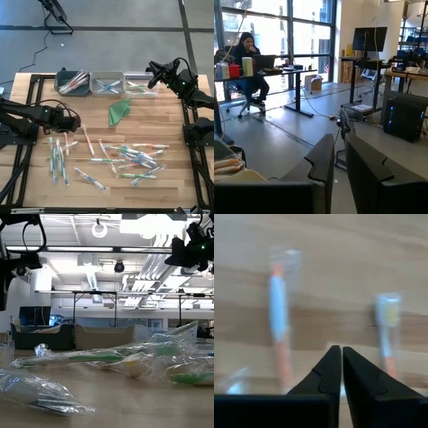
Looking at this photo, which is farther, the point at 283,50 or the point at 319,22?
the point at 319,22

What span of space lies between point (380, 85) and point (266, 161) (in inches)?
98.88

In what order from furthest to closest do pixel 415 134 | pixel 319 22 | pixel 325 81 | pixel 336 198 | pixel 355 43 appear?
pixel 325 81 → pixel 319 22 → pixel 355 43 → pixel 415 134 → pixel 336 198

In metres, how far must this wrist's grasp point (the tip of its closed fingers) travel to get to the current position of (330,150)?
0.029

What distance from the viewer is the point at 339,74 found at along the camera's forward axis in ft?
18.101

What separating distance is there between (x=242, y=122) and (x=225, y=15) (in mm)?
1900

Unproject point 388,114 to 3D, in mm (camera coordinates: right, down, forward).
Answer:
(971, 106, 2728)

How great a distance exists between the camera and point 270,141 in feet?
7.933

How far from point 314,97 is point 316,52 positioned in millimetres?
1411

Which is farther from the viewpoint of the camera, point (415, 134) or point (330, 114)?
point (330, 114)

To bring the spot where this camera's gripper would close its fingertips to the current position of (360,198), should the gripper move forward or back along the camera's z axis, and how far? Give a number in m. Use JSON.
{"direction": "back", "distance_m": 0.033}

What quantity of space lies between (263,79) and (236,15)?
1.502 m

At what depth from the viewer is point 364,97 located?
399.6 centimetres

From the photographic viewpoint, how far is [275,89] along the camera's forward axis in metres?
4.274

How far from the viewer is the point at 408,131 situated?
2.562 m

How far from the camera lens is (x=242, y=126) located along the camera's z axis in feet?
9.270

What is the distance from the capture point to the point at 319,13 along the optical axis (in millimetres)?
4784

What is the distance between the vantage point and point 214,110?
2.376 meters

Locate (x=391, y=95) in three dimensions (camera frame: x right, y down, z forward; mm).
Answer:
(1026, -168, 2760)

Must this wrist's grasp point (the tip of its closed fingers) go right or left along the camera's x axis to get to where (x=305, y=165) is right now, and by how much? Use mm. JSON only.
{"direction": "left", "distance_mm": 18}

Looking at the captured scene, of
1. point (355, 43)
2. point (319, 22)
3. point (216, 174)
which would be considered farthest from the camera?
point (319, 22)

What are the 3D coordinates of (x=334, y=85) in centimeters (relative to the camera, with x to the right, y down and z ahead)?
(38.3, -62.0, 549.9)

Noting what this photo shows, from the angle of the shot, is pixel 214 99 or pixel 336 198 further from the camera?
pixel 214 99

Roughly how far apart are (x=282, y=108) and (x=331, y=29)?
282.5cm

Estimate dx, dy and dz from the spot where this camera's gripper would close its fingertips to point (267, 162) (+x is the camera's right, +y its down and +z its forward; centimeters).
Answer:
(-56.7, 56.1, 189.9)

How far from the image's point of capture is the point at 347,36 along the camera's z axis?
5.100m

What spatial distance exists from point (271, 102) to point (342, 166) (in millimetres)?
2274
